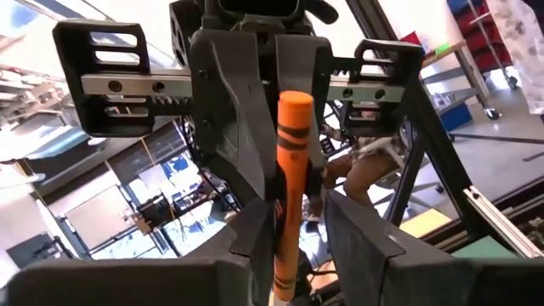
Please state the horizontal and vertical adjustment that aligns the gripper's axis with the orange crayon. Go 0.004 meters left and 0.040 meters up.
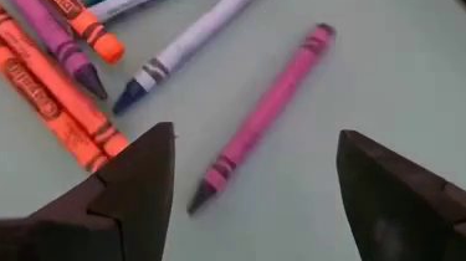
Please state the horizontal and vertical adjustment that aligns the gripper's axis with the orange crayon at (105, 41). Go 0.053 meters left and 0.016 meters up.
